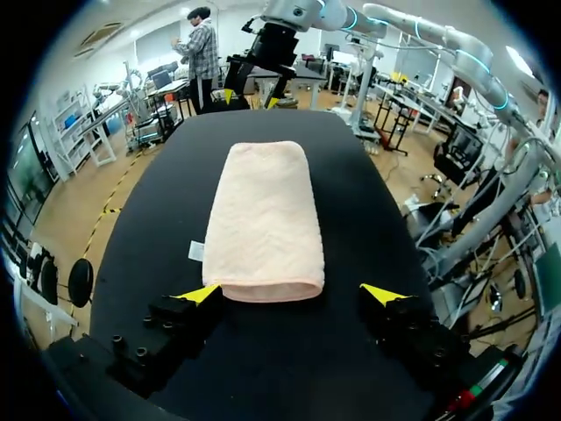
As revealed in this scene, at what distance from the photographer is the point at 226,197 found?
312mm

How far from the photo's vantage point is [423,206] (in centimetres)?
95.4

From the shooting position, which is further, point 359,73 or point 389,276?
point 359,73

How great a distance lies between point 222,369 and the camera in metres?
0.176

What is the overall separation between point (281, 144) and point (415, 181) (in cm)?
187.2

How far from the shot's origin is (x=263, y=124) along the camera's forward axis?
58.2cm

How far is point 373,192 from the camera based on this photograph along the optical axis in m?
0.405

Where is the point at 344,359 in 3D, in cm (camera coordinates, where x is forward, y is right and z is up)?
(19.6, 7.9, -19.9)

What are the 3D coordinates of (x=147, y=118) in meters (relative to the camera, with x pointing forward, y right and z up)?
(1.665, -1.841, 1.292)

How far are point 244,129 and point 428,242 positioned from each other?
1127mm

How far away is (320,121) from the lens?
0.633m

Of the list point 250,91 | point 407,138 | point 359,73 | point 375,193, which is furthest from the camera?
point 250,91

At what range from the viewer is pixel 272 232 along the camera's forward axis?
0.271m

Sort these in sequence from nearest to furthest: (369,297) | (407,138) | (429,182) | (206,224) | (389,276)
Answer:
(369,297)
(389,276)
(206,224)
(429,182)
(407,138)

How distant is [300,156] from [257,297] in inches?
11.74

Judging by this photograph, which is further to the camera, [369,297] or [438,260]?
[438,260]

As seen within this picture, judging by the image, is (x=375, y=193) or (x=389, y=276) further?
(x=375, y=193)

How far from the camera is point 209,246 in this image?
0.251 meters

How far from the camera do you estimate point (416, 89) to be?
2.650 metres

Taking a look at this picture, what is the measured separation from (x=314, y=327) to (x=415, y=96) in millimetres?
4271

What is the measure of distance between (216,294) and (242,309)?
0.541 ft

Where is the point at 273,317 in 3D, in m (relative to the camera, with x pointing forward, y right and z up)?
(0.234, -0.019, -0.140)

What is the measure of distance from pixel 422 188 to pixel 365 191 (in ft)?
5.671
